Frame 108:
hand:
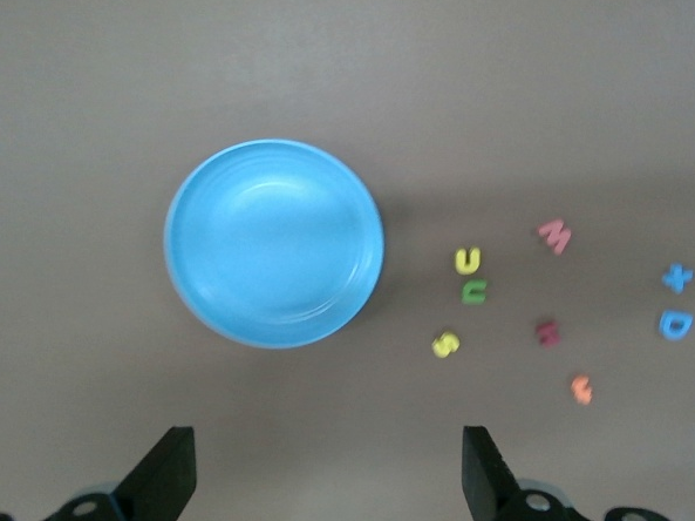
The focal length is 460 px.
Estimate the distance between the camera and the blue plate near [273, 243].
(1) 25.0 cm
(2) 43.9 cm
(2) 43.9 cm

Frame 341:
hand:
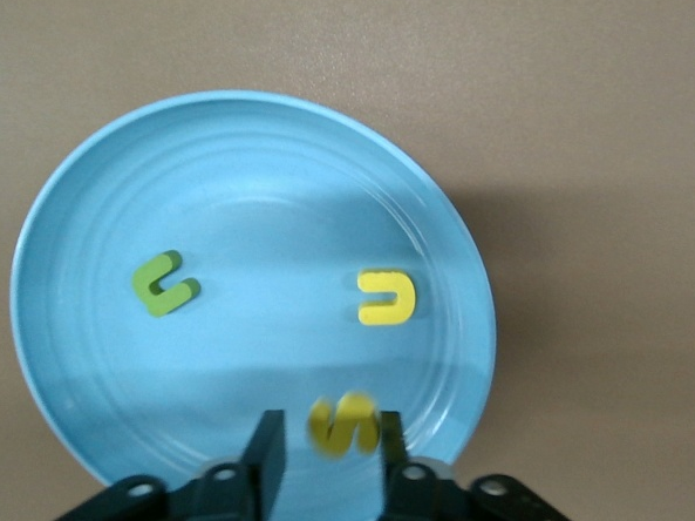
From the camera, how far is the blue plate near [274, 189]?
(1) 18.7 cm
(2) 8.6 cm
(1) 18.7 cm

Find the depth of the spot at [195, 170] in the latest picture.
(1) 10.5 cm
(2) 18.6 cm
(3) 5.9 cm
(2) 18.6 cm

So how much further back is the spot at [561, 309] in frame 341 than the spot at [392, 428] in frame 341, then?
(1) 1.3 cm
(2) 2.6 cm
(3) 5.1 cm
(3) 5.1 cm

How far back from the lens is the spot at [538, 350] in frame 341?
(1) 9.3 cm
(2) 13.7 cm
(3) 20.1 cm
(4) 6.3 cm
(3) 20.1 cm

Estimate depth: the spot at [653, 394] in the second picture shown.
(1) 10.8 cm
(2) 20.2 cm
(2) 20.2 cm

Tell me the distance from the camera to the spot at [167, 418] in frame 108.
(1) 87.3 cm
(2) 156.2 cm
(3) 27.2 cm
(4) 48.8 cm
(4) 48.8 cm

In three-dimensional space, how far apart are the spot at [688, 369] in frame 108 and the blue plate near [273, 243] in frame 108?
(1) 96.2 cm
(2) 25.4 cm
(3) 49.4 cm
(3) 49.4 cm

